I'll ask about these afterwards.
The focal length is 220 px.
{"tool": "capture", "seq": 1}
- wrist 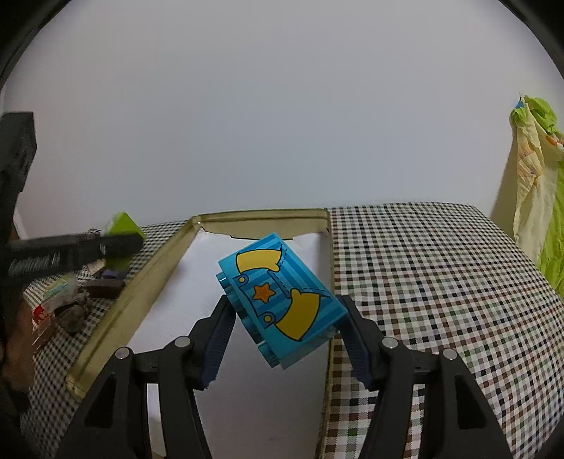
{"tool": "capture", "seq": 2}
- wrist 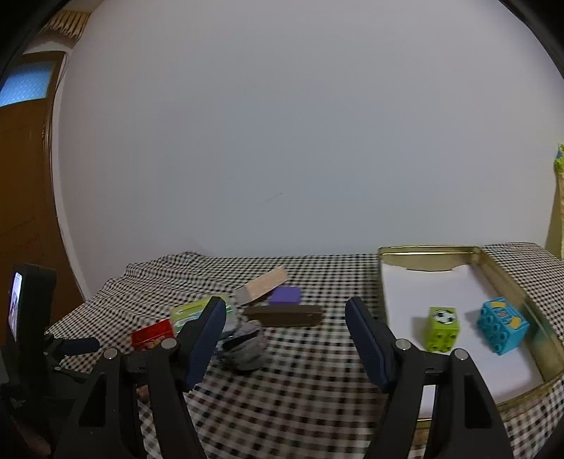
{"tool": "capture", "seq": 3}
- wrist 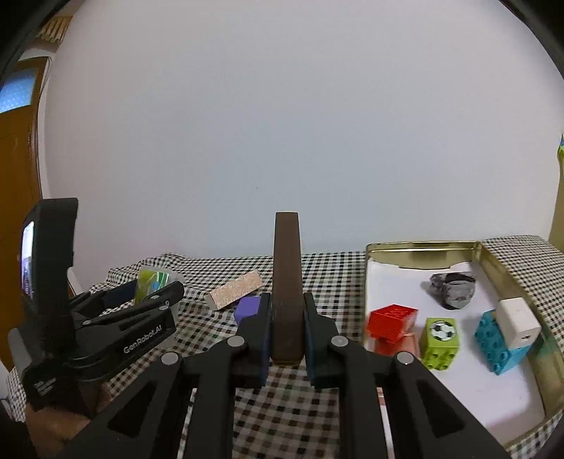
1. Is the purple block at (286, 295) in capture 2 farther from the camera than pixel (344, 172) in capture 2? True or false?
False
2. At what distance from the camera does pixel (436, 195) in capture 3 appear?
30 centimetres
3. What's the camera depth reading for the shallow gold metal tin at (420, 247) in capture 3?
28 centimetres
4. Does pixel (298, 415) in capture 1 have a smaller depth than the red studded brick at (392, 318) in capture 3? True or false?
True
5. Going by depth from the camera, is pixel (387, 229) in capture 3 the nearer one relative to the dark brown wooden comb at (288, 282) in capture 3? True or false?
False
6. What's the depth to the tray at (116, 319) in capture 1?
17 centimetres
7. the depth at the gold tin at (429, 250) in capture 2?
32 centimetres
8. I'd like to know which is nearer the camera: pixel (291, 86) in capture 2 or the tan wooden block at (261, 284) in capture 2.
The tan wooden block at (261, 284) in capture 2
